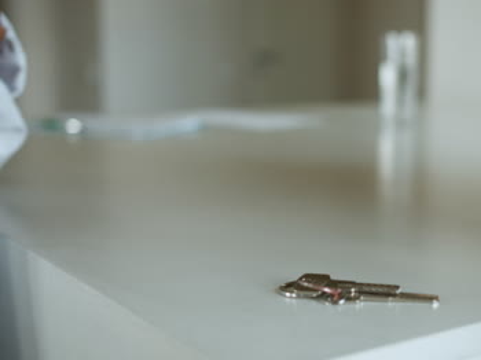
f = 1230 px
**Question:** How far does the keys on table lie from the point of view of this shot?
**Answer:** 24.2 inches

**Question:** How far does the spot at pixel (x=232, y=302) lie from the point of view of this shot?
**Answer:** 23.9 inches

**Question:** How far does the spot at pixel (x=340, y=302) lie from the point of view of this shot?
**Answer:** 23.8 inches

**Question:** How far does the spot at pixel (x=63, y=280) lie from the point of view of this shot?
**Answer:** 26.1 inches

